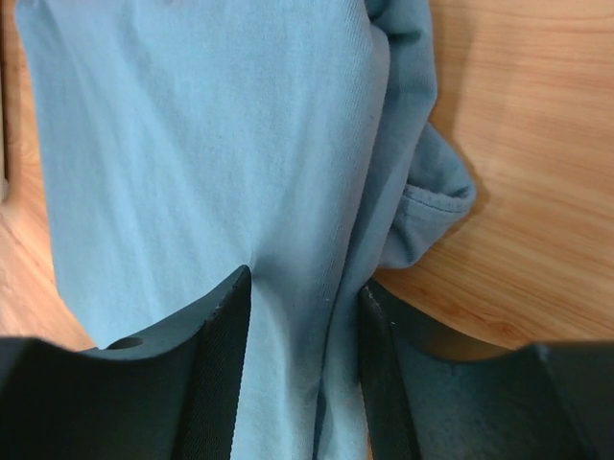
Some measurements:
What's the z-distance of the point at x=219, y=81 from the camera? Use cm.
15.2 centimetres
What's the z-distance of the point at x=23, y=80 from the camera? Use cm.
34.0 centimetres
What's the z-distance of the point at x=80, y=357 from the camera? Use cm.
4.2 centimetres
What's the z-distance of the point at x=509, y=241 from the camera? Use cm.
11.3 centimetres
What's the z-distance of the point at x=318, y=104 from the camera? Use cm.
11.5 centimetres
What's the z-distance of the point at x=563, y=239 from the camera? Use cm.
10.5 centimetres
